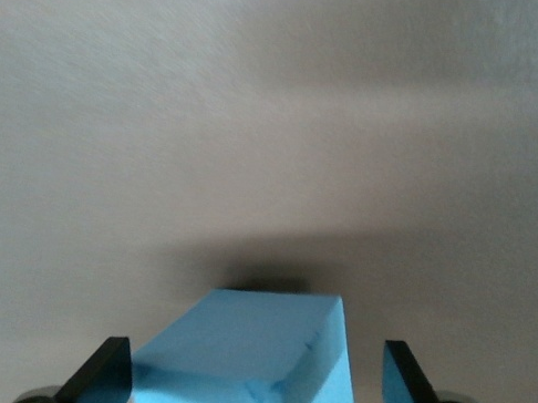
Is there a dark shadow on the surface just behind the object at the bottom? Yes, there is.
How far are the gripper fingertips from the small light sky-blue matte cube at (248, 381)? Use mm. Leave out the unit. 41
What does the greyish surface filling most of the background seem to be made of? It looks like brushed metal, with a soft sheen and fine streaks.
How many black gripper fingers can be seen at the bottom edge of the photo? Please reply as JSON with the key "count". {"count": 2}
